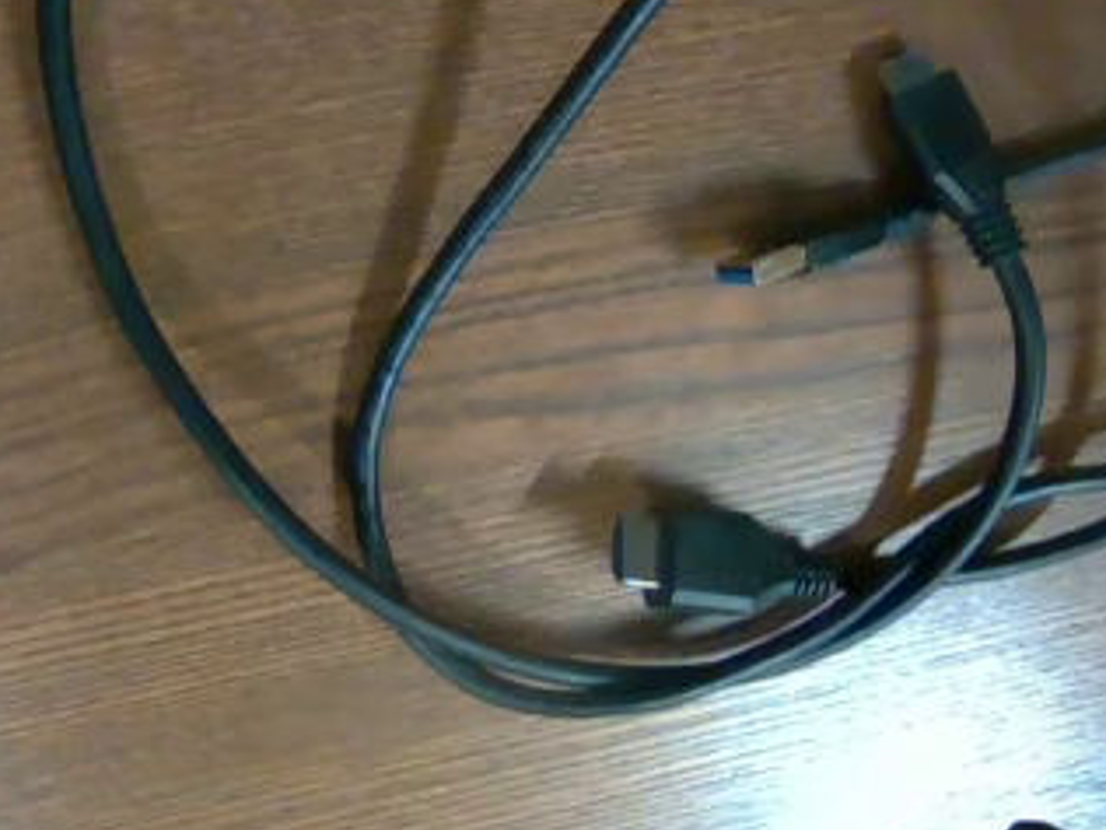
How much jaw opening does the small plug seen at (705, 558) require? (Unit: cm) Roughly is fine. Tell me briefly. Somewhere near 2 cm.
